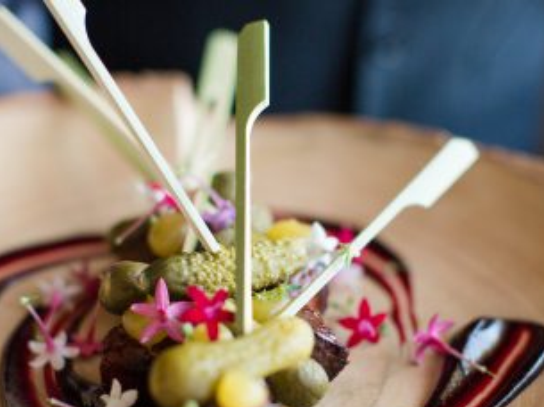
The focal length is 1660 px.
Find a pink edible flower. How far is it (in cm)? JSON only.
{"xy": [439, 343], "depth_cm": 47.2}
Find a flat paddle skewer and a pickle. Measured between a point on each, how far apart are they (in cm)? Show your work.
Flat paddle skewer: at (243, 132), depth ≈ 42.1 cm
Pickle: at (227, 356), depth ≈ 40.3 cm
Difference across the image ≈ 5.6 cm
Depth difference = 42.1 - 40.3 = 1.8 cm
Total distance = √(difference across the image² + depth difference²) = √(5.6² + 1.8²) = 5.9 cm
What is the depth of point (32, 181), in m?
0.555
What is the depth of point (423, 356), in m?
0.473
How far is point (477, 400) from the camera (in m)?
0.451
